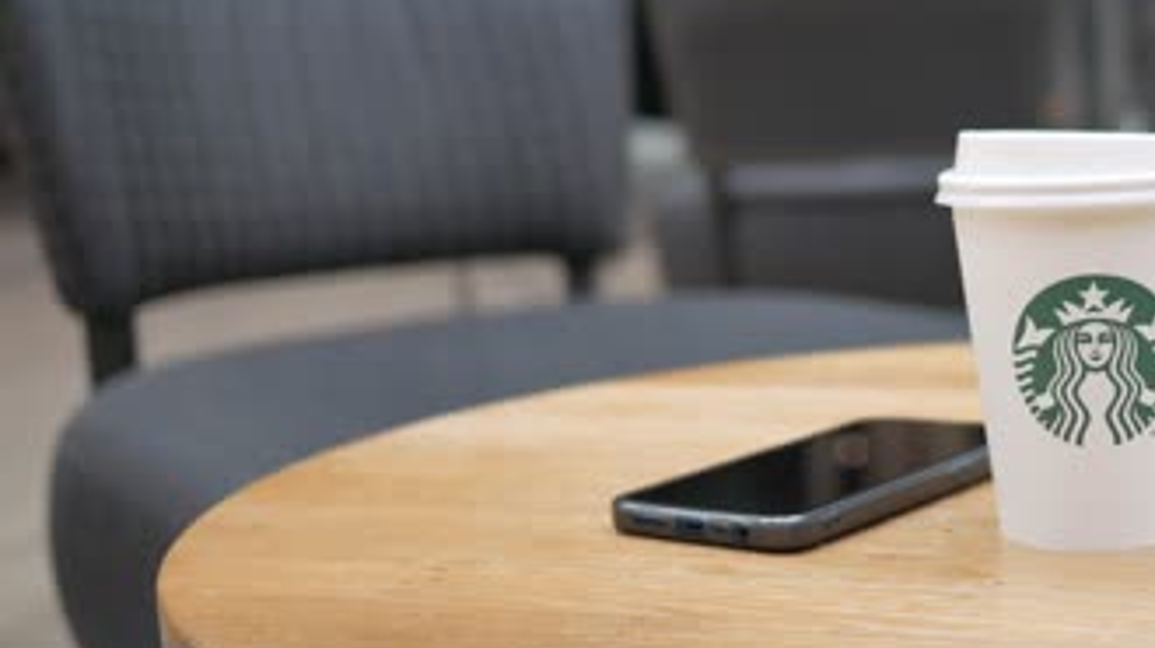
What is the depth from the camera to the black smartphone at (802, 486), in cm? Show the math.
Edges: (628, 533), (980, 424)
True span across the line of sight ≈ 15.7 cm
Span in the image = √((980 - 628)² + (533 - 424)²) = 368 px
Focal length ≈ 1820 px
Distance = focal length × true span / span in the image = 1820 × 15.7 / 368 = 77.6 cm
